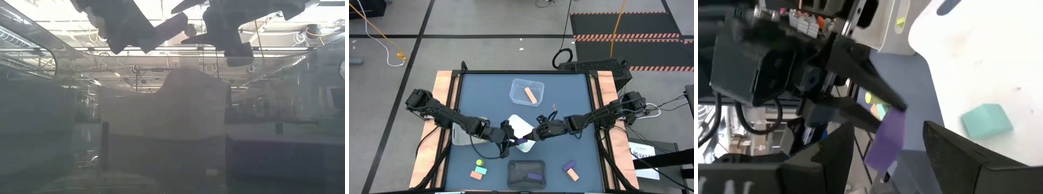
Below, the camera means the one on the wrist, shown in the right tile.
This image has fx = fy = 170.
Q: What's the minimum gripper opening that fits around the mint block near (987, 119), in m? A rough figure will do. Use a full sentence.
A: To fit around the mint block near (987, 119), the fingers should spread 0.04m.
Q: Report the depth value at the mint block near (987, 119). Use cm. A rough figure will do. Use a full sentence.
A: In this image, the depth of the mint block near (987, 119) is roughly 18cm.
